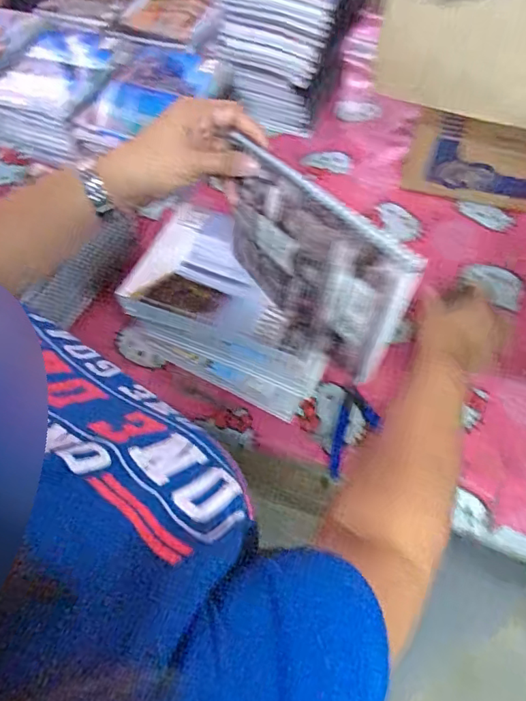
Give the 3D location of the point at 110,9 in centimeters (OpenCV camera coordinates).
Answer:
(-25.9, -57.8, 88.5)

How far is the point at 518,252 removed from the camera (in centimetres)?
72.9

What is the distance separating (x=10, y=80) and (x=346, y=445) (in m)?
0.733

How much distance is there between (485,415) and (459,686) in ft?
2.562

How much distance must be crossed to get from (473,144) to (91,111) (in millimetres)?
532

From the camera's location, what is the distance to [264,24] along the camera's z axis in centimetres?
73.4

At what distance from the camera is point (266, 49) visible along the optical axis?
0.760m

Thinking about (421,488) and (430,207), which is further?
(430,207)

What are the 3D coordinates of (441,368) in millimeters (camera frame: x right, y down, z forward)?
(164, 16, 491)

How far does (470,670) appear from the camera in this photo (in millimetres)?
1094

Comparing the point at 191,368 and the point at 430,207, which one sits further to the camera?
the point at 430,207

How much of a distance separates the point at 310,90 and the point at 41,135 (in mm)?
417

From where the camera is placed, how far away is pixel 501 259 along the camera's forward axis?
0.727 m

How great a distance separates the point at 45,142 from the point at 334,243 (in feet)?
2.030

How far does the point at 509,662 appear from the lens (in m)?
1.077

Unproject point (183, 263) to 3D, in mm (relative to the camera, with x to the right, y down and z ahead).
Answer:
(-86, -93, 568)

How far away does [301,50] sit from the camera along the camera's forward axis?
74.1 centimetres

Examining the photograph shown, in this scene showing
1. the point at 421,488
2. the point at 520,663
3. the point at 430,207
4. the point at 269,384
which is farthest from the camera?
the point at 520,663

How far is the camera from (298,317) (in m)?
0.510

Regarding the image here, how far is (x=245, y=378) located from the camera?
0.572 m

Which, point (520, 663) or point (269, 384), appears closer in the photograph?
point (269, 384)

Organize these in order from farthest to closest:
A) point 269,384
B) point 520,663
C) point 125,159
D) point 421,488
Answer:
point 520,663
point 269,384
point 125,159
point 421,488

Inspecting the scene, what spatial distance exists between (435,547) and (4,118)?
2.750ft
